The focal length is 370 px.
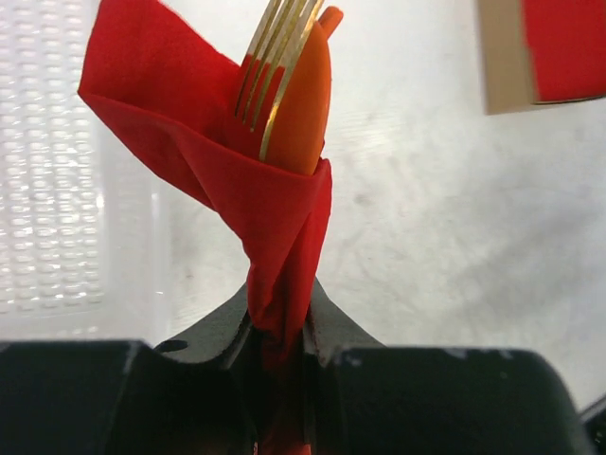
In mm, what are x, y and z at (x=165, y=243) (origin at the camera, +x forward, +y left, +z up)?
(328, 120, -10)

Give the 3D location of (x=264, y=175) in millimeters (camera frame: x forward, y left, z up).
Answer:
(78, 8, 12)

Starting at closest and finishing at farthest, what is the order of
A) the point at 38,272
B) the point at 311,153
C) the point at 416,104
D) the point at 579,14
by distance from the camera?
the point at 311,153 → the point at 38,272 → the point at 416,104 → the point at 579,14

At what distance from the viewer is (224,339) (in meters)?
0.077

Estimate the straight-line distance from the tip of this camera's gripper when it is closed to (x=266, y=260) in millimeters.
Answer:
66

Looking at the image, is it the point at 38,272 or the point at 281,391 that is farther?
the point at 38,272

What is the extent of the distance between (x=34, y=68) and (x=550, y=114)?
0.597m

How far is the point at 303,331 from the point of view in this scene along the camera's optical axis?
0.280ft

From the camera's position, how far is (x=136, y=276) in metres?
0.322

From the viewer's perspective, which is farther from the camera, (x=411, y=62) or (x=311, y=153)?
(x=411, y=62)

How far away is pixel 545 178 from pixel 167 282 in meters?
0.517

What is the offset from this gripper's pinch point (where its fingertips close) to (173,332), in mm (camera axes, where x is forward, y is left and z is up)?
(190, 111, -75)

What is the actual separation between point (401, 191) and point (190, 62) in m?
0.367

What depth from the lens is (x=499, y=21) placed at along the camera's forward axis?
41.3cm

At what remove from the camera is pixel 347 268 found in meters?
0.406

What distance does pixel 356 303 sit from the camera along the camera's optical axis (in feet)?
1.365

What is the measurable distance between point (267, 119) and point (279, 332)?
5.0 cm

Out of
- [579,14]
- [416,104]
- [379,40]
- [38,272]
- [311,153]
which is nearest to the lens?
[311,153]

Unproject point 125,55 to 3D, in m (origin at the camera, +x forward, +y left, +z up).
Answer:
(0.080, 0.038, 0.038)

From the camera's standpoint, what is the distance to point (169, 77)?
0.272 feet

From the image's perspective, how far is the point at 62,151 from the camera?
28.5cm

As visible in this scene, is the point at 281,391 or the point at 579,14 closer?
the point at 281,391

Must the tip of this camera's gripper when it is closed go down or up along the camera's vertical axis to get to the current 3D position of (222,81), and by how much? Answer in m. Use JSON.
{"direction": "up", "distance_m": 0.052}

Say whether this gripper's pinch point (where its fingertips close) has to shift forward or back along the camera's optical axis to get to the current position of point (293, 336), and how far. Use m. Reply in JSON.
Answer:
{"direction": "back", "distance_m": 0.059}

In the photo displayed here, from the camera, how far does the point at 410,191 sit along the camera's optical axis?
1.408 ft

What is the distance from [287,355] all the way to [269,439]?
23 millimetres
